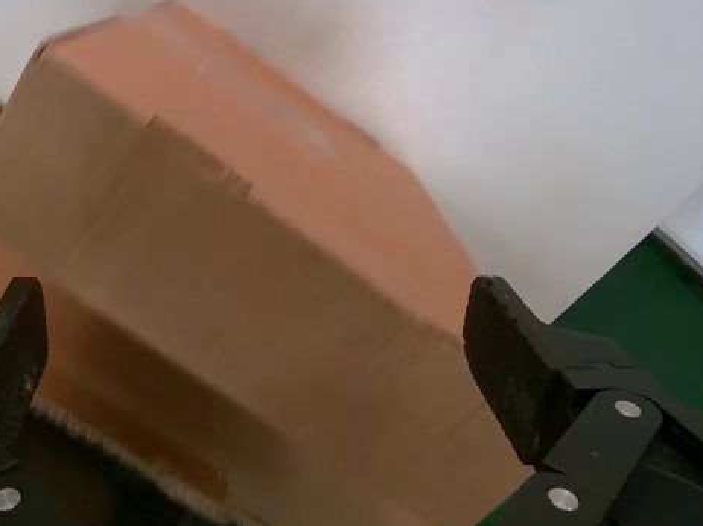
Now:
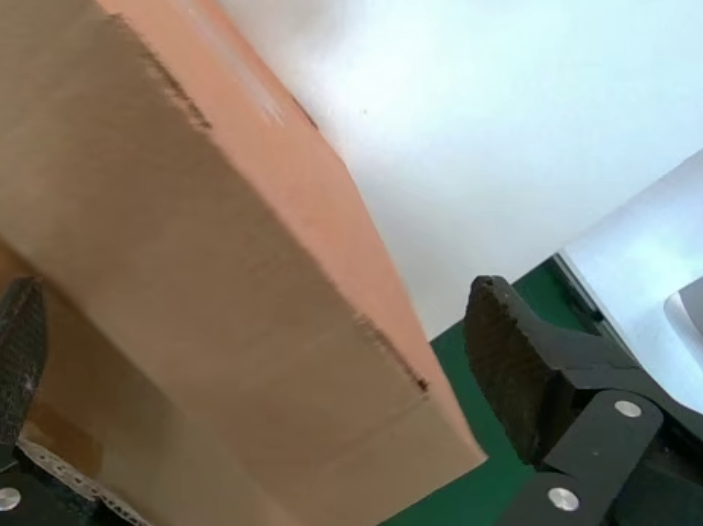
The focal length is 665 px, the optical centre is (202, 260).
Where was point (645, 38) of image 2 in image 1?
[699, 5]
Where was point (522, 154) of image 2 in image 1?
[591, 140]
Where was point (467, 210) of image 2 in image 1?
[545, 203]
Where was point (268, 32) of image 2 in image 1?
[318, 70]
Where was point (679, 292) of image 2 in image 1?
out of view
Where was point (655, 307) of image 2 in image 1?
out of view
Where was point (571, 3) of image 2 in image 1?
out of view
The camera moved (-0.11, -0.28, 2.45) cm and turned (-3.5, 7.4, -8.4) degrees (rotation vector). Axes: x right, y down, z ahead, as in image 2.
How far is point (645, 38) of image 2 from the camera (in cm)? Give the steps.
Same point in image 1: (699, 5)
Lens distortion: small
Corrected for the turn = (699, 5) rotated by (3.5, -7.4, 8.4) degrees = (617, 47)
Parallax in x = 617 - 645 = -28 px
Pixels from centre = 617 - 202 = 415 px
Depth = (focal length * move right - pixels from centre * move ahead) / parallax = (665 * (-0.11) - 415 * 2.45) / (-28) = (-73.15 - 1016.75) / (-28) = -1089.9 / (-28) = 38.9 cm
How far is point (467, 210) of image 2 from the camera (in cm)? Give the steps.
Same point in image 1: (545, 203)
Lens distortion: small
Corrected for the turn = (545, 203) rotated by (3.5, -7.4, 8.4) degrees = (451, 208)
Parallax in x = 451 - 467 = -16 px
Pixels from centre = 451 - 202 = 249 px
Depth = (focal length * move right - pixels from centre * move ahead) / parallax = (665 * (-0.11) - 249 * 2.45) / (-16) = (-73.15 - 610.05) / (-16) = -683.2 / (-16) = 42.7 cm
